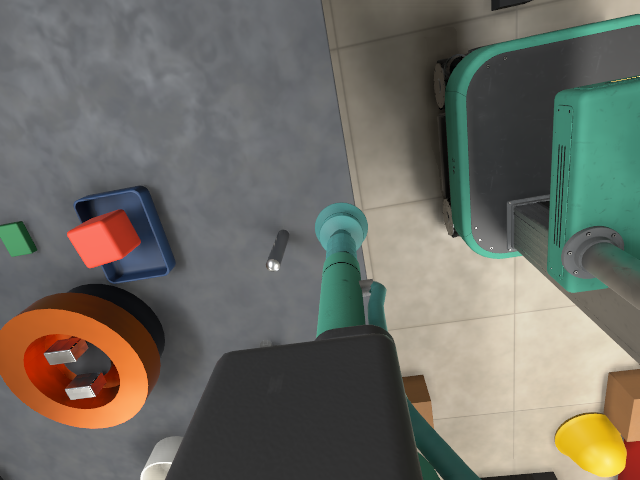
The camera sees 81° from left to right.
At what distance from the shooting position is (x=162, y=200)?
0.483 metres

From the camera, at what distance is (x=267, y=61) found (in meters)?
0.415

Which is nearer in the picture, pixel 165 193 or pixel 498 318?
pixel 165 193

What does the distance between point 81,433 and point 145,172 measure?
510 millimetres

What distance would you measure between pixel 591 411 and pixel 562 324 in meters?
0.488

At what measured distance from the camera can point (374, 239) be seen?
130.2 cm

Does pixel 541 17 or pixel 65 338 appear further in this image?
pixel 541 17

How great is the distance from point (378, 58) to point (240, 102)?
79.0cm

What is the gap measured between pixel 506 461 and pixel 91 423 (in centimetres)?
182.5

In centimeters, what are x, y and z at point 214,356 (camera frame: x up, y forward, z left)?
(-18.2, 58.0, 16.4)

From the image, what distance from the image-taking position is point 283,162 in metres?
0.458

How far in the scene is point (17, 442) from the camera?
0.675m

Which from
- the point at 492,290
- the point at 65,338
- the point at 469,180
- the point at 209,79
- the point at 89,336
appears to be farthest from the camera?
the point at 492,290

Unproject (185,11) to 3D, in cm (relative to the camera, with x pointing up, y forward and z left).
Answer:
(24.5, 39.9, 14.4)

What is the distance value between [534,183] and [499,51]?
0.331 m

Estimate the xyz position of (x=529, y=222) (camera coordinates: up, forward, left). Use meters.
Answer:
(0.041, 0.878, -0.494)

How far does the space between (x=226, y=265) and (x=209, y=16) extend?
30.0 centimetres

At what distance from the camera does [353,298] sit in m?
0.141

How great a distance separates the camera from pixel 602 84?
0.528 m

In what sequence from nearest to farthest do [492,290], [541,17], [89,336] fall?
[89,336], [541,17], [492,290]

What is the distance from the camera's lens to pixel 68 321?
0.456 metres

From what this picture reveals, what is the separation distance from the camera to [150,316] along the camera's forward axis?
0.542 m

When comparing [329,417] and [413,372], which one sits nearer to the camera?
[329,417]
